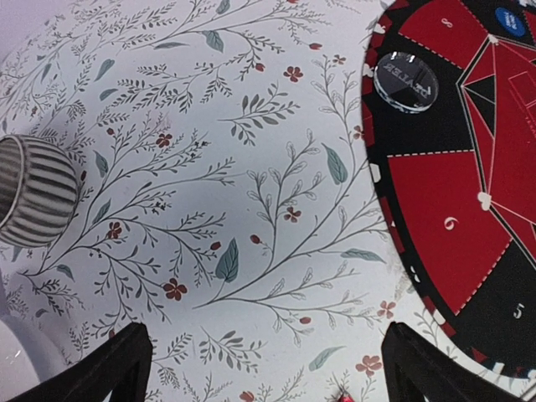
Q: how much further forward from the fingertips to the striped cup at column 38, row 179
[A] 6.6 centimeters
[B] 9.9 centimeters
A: B
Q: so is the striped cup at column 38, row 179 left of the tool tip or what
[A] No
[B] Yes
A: B
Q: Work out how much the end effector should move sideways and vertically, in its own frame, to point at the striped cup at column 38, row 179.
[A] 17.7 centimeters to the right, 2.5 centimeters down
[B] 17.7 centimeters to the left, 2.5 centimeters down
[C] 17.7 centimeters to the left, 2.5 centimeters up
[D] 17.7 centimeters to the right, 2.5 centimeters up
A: C
